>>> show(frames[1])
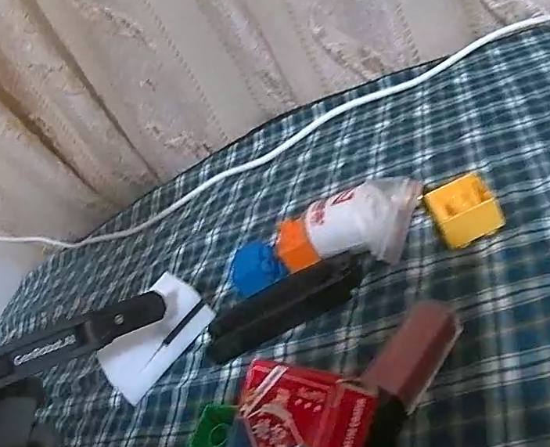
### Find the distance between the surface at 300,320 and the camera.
Approximately 0.264 metres.

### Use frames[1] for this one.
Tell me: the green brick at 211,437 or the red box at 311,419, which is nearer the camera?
The closer one is the red box.

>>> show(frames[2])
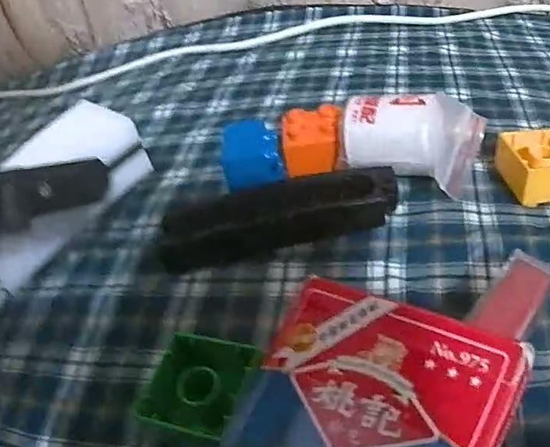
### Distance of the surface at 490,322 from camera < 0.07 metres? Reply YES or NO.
NO

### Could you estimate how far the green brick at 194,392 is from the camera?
0.134 metres.

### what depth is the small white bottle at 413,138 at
Around 0.191 metres.

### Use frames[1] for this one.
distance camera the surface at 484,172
Its depth is about 0.276 metres.

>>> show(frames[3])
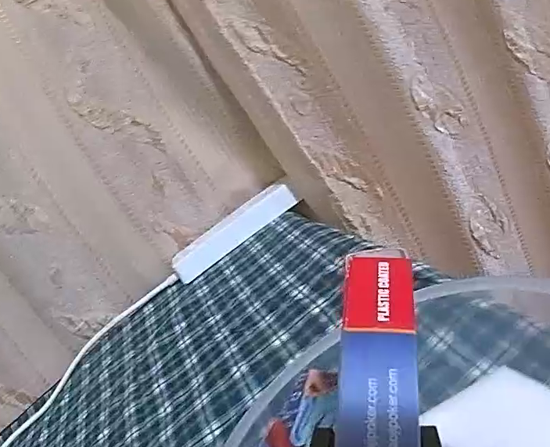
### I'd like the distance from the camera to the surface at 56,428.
Approximately 0.485 metres.

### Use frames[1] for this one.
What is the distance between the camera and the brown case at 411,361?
Approximately 0.180 metres.

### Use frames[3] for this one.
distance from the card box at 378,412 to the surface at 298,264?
About 0.352 metres, straight-line.

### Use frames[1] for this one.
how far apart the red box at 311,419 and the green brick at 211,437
Roughly 0.080 metres in a straight line.

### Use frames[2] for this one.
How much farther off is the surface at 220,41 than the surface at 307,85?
Approximately 0.109 metres.

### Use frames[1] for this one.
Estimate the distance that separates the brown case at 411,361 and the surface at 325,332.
Estimated: 0.073 metres.

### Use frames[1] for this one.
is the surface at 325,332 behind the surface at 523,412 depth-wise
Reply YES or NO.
YES

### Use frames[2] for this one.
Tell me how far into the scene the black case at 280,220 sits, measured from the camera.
Somewhere near 0.190 metres.

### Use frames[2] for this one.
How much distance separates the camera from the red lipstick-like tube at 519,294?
The red lipstick-like tube at 519,294 sits about 0.135 metres away.

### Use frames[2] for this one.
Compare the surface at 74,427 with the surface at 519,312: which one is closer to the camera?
It looks like the surface at 519,312 is nearer.

